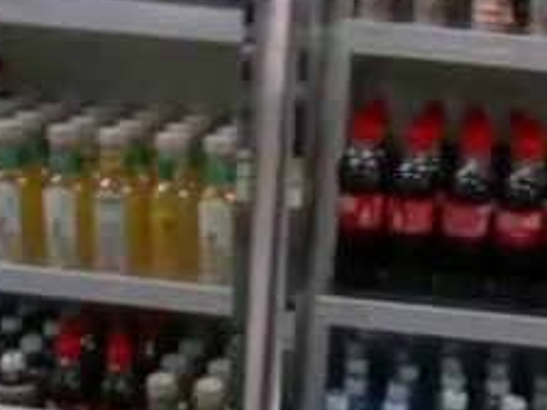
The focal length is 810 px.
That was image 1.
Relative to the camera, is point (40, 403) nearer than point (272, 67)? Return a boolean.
false

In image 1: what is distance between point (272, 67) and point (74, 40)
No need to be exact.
61 cm

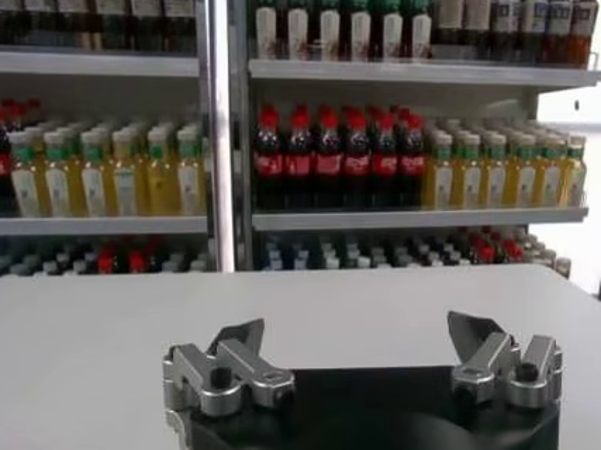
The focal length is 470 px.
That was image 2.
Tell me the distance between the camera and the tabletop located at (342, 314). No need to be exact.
51 cm

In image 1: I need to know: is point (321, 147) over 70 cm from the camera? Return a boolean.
true

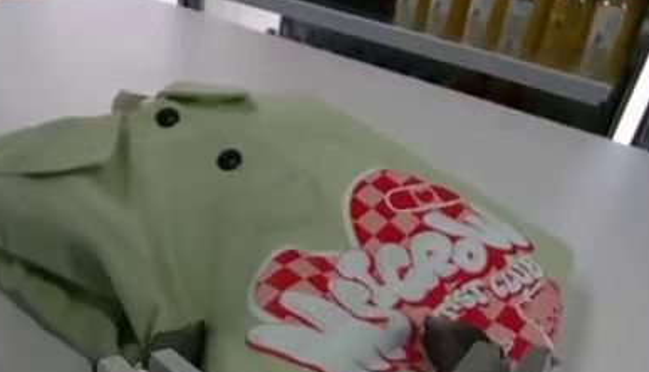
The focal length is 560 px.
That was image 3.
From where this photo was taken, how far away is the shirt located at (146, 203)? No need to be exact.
26 cm

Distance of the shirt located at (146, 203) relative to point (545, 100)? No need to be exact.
112 cm

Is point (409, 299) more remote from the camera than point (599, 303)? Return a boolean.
false

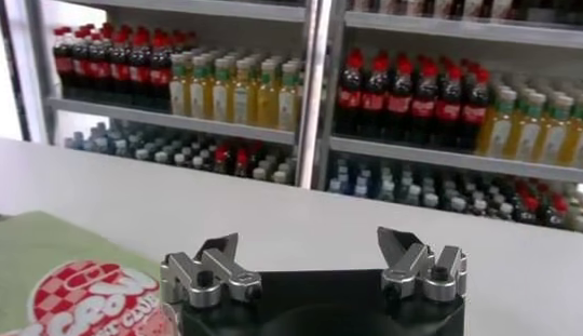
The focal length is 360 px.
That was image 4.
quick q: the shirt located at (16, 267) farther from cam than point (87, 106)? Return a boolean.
false

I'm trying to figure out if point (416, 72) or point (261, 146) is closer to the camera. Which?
point (416, 72)

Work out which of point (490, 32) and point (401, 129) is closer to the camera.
point (490, 32)

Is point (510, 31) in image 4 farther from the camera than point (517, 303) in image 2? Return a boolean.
true

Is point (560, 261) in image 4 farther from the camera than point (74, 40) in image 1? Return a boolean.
false

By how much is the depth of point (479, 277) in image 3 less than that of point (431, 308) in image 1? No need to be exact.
79 cm

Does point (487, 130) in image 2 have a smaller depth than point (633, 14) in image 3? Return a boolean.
false

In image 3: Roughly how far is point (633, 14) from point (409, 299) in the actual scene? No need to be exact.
91 cm

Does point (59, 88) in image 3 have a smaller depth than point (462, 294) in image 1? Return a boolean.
true

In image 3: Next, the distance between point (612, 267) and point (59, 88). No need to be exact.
43 cm

